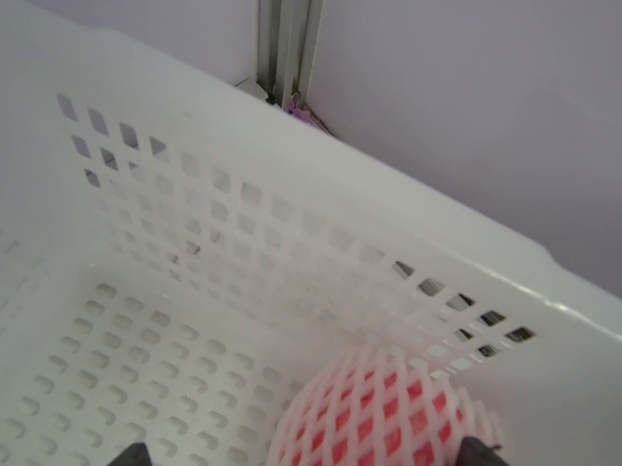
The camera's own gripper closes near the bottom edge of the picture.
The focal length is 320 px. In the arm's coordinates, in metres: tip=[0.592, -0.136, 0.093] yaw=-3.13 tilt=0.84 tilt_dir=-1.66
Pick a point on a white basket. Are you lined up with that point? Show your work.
White basket: at (391, 231)
Going straight down, the gripper lands at: (297, 452)
Error right in the picture ≈ 0.021 m
Error up in the picture ≈ 0.056 m
Picture right, in the arm's axes = (cos(yaw), sin(yaw)) = (cos(-3.13), sin(-3.13)) = (-1.000, -0.012)
Picture up, in the arm's axes = (-sin(yaw), cos(yaw)) = (0.012, -1.000)
Move = error right × picture right + error up × picture up = 0.021 × (-1.000, -0.012) + 0.056 × (0.012, -1.000) = (-0.020, -0.056) m
New position = tip + move = (0.592, -0.136) + (-0.020, -0.056) = (0.572, -0.192) m
Length of the move = √((-0.020)² + (-0.056)²) = 0.059 m
Lined up (within 0.02 m)? 0.059 ≥ 0.02, so no
